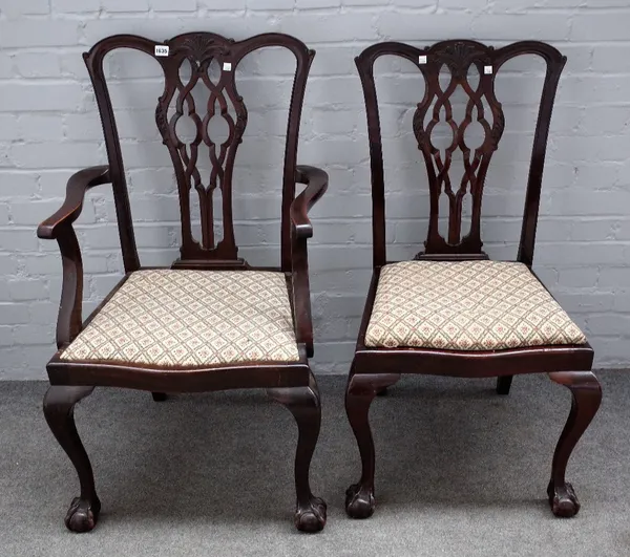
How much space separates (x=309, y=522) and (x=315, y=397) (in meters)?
0.33

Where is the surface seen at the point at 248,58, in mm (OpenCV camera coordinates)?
(-170, -562, 2088)

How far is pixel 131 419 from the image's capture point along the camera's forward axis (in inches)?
89.4

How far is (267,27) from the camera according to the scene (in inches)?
81.0

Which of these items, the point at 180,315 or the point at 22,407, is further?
the point at 22,407

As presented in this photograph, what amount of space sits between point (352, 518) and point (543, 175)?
1.05 metres

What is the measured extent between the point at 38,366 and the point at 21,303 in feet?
0.69

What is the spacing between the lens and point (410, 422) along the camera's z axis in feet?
7.35

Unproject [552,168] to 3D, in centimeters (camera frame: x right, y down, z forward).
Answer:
(64, -30, 222)

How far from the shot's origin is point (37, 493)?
6.47 ft

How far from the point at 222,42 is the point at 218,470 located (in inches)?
41.4

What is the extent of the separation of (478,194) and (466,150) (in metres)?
0.11

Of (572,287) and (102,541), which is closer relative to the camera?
(102,541)

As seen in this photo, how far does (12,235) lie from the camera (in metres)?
2.28

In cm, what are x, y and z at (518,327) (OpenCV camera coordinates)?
(43, 10, 172)

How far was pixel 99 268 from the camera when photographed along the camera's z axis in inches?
91.4

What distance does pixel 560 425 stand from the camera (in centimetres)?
222

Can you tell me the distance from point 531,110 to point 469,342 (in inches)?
29.9

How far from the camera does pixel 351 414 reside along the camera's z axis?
1.77 m

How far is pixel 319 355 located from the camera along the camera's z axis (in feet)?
8.09

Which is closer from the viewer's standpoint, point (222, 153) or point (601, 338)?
point (222, 153)
